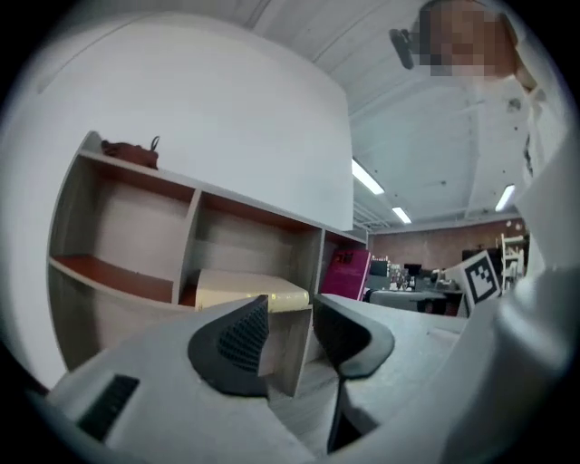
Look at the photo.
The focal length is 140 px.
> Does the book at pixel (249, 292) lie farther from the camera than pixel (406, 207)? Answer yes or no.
No
